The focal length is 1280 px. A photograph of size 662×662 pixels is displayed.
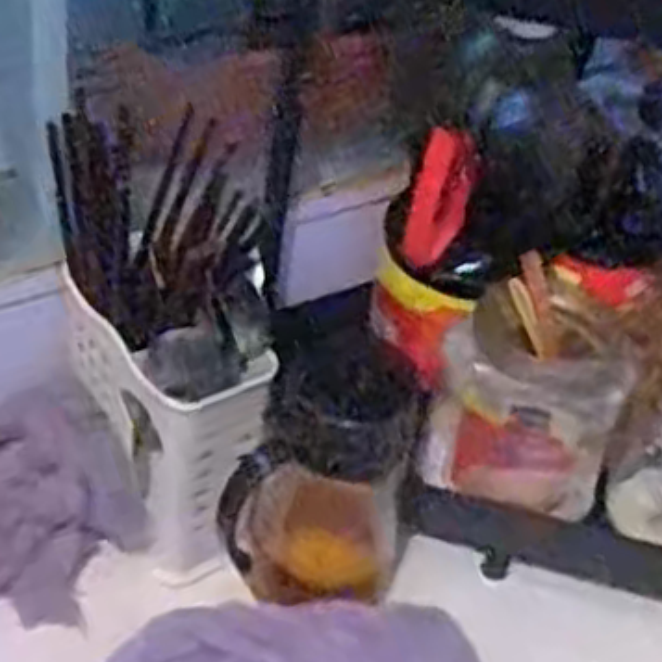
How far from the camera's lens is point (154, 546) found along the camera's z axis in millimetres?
790

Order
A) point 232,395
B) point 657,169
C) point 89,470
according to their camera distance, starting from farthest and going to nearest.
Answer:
point 657,169 > point 89,470 > point 232,395

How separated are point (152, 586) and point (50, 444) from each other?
0.350 feet

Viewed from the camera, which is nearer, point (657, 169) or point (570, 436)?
point (570, 436)

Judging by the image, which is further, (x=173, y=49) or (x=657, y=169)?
(x=657, y=169)

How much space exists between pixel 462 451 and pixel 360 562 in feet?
0.295

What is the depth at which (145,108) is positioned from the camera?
2.472 ft

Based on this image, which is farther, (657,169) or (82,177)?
(657,169)

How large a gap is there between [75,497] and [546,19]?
1.317 ft

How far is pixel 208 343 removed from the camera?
0.744m

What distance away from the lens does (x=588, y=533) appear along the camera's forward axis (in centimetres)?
80.6

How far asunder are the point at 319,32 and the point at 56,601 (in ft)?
1.242

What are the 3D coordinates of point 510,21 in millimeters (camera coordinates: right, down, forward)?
(108, -185, 758)

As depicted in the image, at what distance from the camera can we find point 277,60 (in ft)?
2.529

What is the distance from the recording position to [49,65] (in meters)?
0.717

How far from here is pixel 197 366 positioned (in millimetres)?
744

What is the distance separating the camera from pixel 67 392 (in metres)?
0.800

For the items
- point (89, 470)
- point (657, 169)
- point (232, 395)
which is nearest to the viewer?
point (232, 395)

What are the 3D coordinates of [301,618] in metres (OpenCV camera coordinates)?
(-0.017, 0.158, 0.727)

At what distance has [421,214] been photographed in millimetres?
813

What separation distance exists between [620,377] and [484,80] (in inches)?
7.77

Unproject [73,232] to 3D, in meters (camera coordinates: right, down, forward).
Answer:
(-0.158, -0.060, 0.776)

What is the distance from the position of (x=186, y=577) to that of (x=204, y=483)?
0.286 feet
